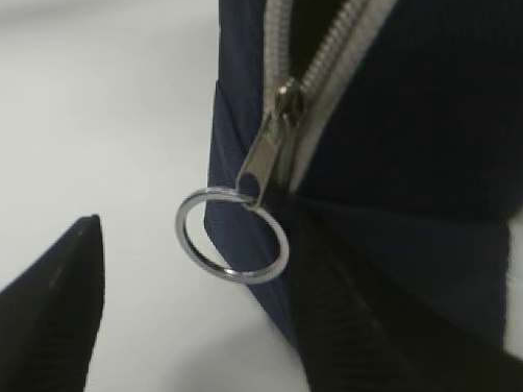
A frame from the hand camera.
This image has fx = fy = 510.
How much should the end effector move right or left, up or down, and forward or back to get to the bag at pixel (449, 120)? Answer in m.
Right by 0.050m, then up by 0.035m, then back by 0.006m
